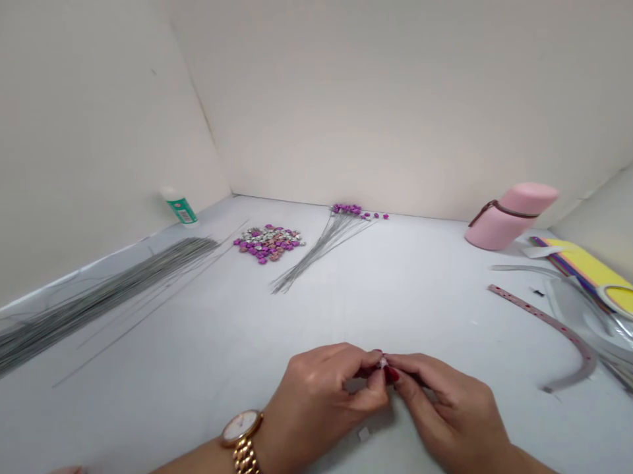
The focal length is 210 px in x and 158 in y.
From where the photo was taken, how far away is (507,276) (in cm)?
33.4

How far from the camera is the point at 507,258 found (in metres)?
0.372

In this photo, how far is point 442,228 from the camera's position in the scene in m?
0.459

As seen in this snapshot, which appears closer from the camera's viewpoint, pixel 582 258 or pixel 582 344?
pixel 582 344

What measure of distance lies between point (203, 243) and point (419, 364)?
38.5cm

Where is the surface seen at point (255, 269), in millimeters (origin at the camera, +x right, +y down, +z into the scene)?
(-96, 69, 337)

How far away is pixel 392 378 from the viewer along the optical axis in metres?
0.173

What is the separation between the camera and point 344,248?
39.0 centimetres

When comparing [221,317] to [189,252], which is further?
[189,252]

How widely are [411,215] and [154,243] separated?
0.548 m

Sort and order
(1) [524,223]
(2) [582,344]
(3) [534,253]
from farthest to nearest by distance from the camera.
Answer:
(3) [534,253] → (1) [524,223] → (2) [582,344]

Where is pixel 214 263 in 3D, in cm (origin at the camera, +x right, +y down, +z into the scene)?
(-16.4, 5.7, 34.8)

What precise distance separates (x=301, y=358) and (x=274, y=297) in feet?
0.432

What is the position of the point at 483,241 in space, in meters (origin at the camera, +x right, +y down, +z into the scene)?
(0.339, 0.012, 0.389)

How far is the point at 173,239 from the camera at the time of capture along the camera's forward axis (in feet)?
1.298

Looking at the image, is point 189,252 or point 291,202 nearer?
point 189,252

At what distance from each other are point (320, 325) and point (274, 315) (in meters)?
0.061

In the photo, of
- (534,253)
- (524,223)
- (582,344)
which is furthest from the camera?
(534,253)

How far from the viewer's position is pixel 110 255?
0.360m

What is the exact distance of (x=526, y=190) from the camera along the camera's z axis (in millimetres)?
315

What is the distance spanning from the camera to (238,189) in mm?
573

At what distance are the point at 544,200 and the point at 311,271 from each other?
0.415 metres

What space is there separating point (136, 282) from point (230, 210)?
0.259 m
